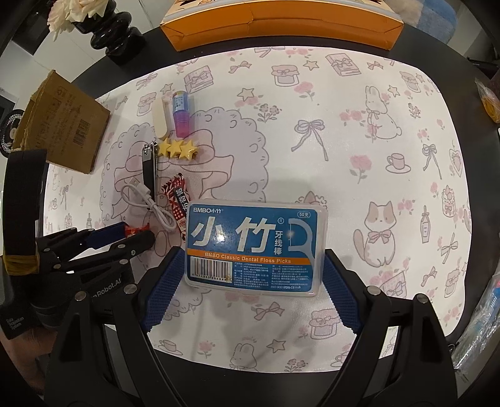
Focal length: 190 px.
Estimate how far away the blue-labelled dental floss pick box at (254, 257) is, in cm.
10.8
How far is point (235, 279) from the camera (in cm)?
10.2
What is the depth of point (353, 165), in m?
0.165
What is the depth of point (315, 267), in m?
0.097
